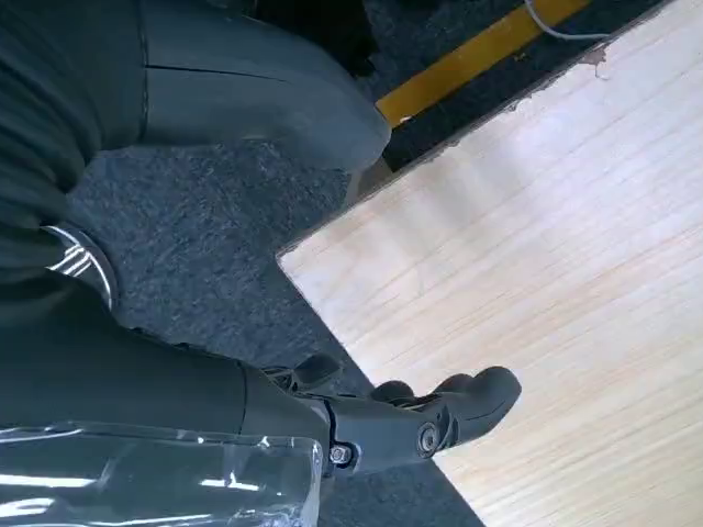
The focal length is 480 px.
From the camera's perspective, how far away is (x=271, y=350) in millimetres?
1124

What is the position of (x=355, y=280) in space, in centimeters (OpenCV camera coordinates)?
(0.2, 0.6, 18.0)

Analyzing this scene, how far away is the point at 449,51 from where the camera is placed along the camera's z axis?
0.80 metres

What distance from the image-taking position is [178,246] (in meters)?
1.04

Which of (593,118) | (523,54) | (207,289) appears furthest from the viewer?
(207,289)

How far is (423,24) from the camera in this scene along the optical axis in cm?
78.9

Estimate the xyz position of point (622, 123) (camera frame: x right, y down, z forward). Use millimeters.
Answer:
(87, -45, 145)

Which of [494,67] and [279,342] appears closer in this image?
[494,67]

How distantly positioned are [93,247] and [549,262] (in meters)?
1.08

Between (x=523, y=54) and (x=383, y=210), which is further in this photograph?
(x=523, y=54)

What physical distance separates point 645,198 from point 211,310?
1.04 metres

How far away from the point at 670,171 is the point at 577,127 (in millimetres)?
36

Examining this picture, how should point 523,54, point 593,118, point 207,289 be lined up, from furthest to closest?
point 207,289 → point 523,54 → point 593,118

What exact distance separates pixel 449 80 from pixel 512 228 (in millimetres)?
739

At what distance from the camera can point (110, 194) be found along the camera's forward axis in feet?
3.28

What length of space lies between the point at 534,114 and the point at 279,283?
3.066 ft

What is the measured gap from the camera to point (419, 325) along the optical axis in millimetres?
186

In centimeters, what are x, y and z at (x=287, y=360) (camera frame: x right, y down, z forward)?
(-14.8, 22.8, 112.8)

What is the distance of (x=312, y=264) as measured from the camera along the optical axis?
180 millimetres

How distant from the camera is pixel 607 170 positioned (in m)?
0.15

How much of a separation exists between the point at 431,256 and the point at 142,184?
0.94m

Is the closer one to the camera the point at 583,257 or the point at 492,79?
the point at 583,257

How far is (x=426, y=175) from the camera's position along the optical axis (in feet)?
0.53
